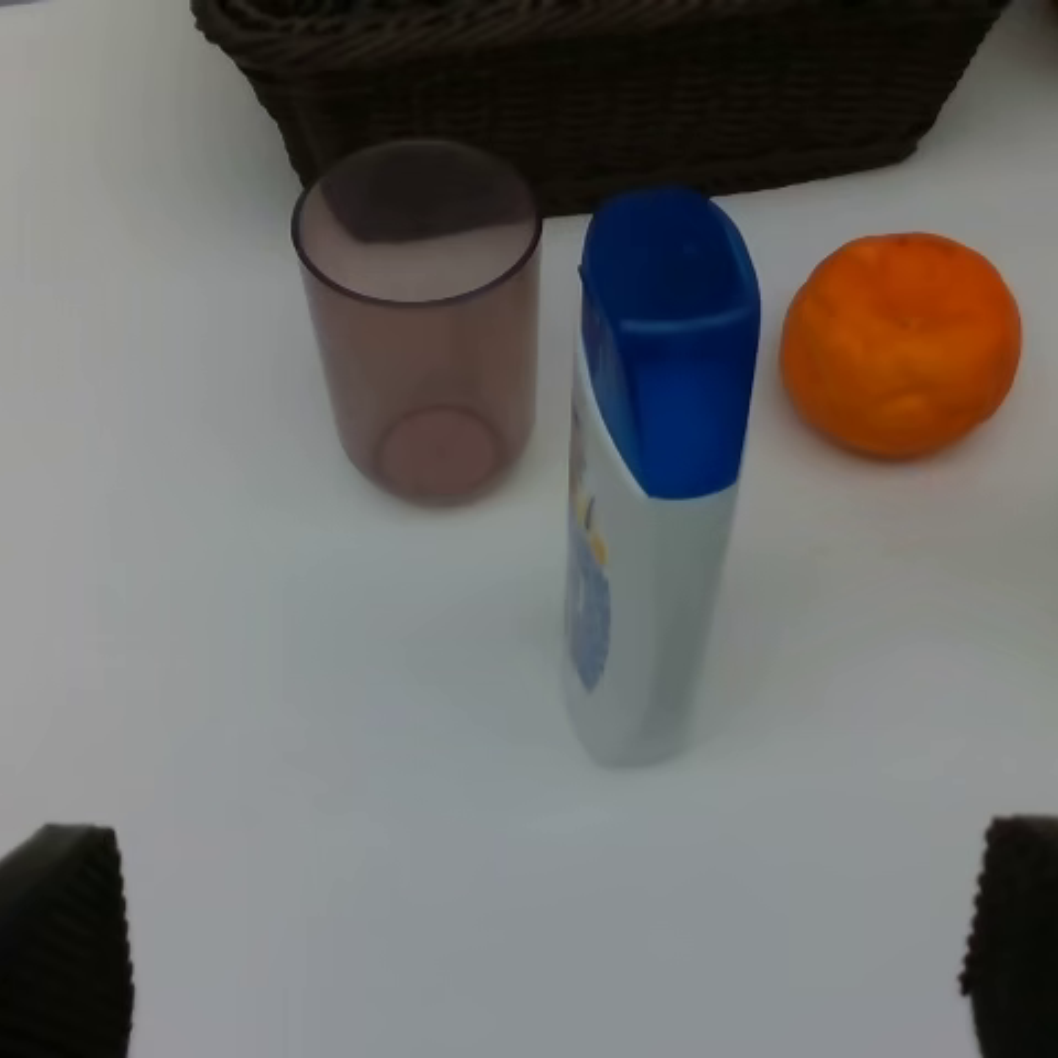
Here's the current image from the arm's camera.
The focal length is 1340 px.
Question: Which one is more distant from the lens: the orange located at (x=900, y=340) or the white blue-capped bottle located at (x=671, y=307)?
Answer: orange

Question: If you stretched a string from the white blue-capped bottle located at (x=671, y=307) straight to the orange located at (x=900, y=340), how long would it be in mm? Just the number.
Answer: 177

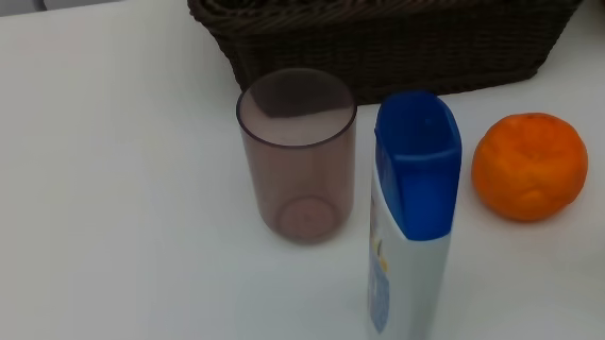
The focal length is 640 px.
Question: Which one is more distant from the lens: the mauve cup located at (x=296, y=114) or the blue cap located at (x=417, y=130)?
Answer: mauve cup

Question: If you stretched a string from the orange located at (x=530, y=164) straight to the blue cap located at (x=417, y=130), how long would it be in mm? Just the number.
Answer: 171

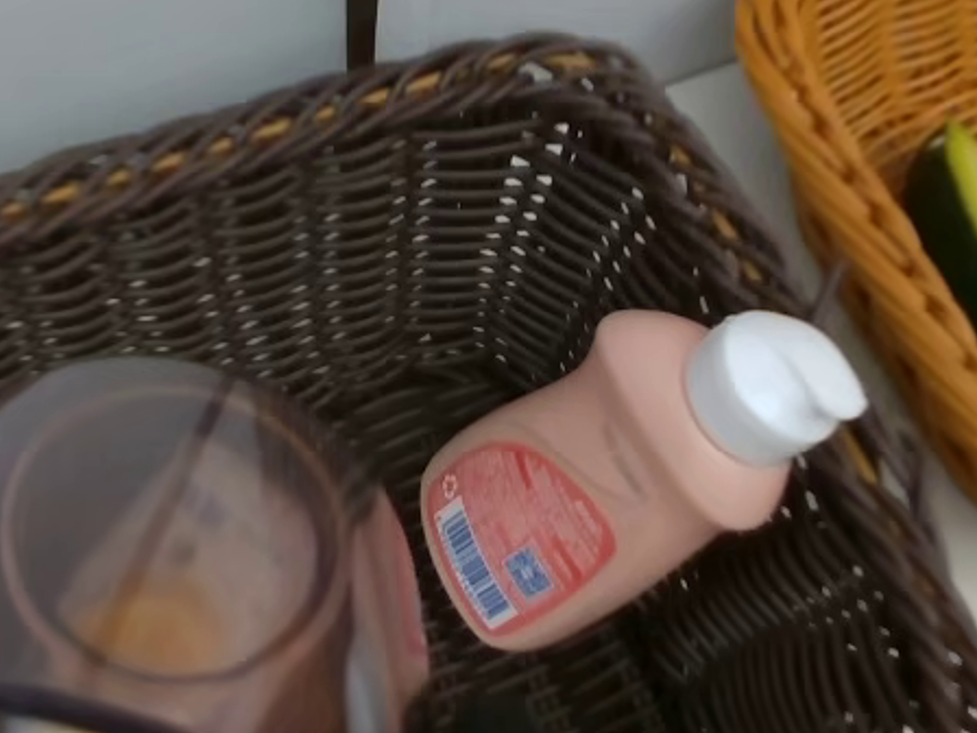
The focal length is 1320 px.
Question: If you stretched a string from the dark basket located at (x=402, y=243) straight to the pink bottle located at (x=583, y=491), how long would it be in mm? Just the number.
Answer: 99

